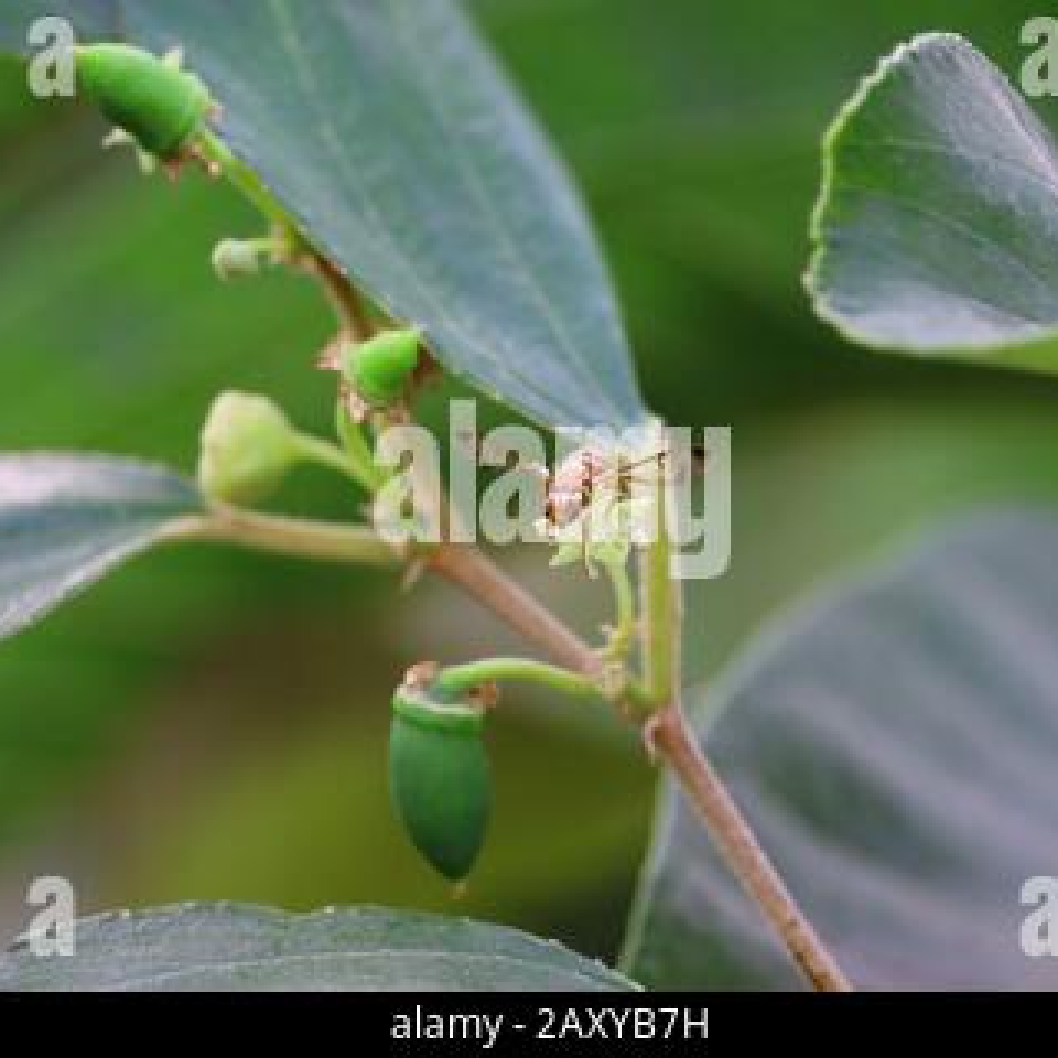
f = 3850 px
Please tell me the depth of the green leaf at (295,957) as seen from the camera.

22.3cm

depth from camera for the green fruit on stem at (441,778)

23.4cm

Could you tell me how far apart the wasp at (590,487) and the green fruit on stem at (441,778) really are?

2.0cm

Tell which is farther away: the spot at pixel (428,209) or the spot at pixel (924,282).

the spot at pixel (428,209)

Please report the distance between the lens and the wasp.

23.5cm

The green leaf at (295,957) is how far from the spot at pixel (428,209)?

6.6cm

